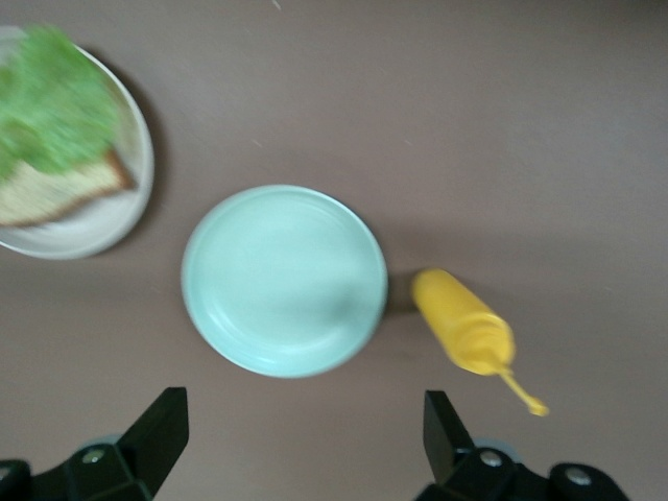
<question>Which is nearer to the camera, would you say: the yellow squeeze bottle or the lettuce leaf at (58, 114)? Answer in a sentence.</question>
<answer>Of the yellow squeeze bottle and the lettuce leaf at (58, 114), the camera is closer to the yellow squeeze bottle.</answer>
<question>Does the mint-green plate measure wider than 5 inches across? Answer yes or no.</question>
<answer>yes</answer>
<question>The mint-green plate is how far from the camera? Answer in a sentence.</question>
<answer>The estimated depth of the mint-green plate from the camera is 16.5 inches.</answer>
